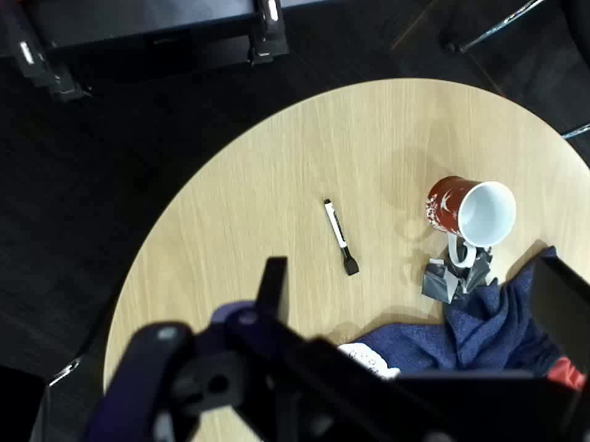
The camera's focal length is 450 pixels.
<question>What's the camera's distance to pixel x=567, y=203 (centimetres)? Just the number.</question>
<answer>77</answer>
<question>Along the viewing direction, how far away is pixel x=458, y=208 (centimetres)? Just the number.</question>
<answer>60</answer>
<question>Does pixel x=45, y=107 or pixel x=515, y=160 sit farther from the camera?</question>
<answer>pixel x=45, y=107</answer>
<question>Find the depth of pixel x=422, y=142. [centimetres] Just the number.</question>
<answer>68</answer>
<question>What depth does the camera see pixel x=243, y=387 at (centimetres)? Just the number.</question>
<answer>12</answer>
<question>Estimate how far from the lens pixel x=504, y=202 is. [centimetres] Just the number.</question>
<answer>63</answer>
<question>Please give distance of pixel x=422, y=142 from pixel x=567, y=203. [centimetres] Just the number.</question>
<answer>31</answer>
